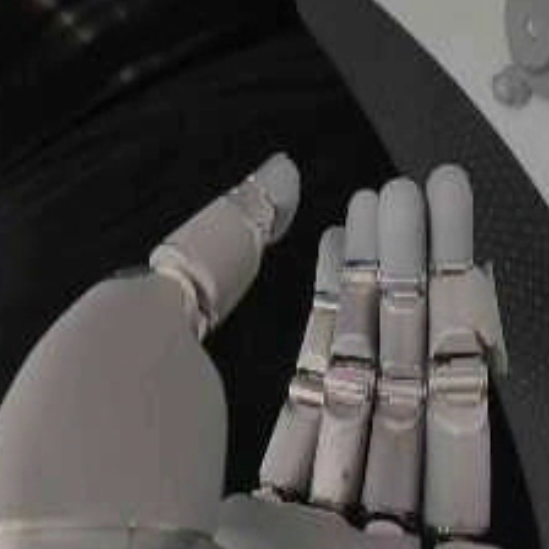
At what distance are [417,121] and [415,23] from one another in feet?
0.296

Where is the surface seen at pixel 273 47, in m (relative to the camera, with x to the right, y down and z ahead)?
(0.007, -0.821, 1.409)

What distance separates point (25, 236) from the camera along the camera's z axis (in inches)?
51.52

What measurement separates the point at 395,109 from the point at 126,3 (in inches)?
51.94

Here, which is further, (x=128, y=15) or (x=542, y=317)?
(x=128, y=15)

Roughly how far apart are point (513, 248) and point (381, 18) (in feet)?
0.821

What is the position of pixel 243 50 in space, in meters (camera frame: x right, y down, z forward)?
(-0.127, -0.830, 1.433)

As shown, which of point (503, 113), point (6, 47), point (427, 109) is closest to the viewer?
point (503, 113)

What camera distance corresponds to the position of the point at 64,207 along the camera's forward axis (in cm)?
131.0

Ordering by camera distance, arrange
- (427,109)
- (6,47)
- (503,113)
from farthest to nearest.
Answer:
(6,47), (427,109), (503,113)

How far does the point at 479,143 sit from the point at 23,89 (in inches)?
72.63

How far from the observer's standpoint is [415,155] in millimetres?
375

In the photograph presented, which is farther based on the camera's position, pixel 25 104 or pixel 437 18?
pixel 25 104

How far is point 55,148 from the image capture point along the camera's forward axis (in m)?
1.536

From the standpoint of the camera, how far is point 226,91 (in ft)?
4.584

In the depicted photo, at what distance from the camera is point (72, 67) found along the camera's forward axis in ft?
4.284

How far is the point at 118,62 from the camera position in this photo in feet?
4.495

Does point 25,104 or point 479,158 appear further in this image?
point 25,104

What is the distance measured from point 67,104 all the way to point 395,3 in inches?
66.46

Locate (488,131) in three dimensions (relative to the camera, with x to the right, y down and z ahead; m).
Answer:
(0.168, -0.091, 0.228)

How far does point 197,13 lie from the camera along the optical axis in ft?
4.099

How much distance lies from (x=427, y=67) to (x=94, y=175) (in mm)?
1417

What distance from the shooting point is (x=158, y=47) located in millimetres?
1357
